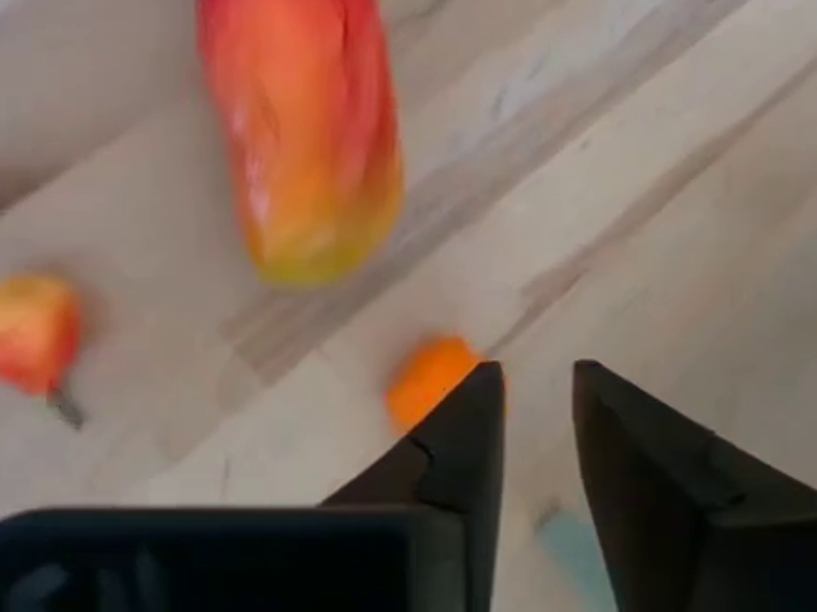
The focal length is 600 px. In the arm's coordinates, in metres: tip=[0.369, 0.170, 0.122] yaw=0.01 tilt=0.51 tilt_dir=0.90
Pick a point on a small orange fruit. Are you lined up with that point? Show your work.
Small orange fruit: pixel (444, 361)
Going straight down, the gripper lands at: (398, 339)
Offset right in the picture ≈ 0.014 m
Offset up in the picture ≈ -0.007 m
Picture right, in the arm's axes = (cos(yaw), sin(yaw)) = (cos(0.01), sin(0.01)) = (1.000, 0.010)
Picture up, in the arm's axes = (-sin(yaw), cos(yaw)) = (-0.010, 1.000)
Move = offset right × picture right + offset up × picture up = 0.014 × (1.000, 0.010) + (-0.007) × (-0.010, 1.000) = (0.014, -0.007) m
Target = tip + move = (0.369, 0.170) + (0.014, -0.007) = (0.383, 0.163) m
Distance to move = √(0.014² + (-0.007)²) = 0.016 m
Lined up (within 0.02 m)? 0.016 < 0.02, so yes
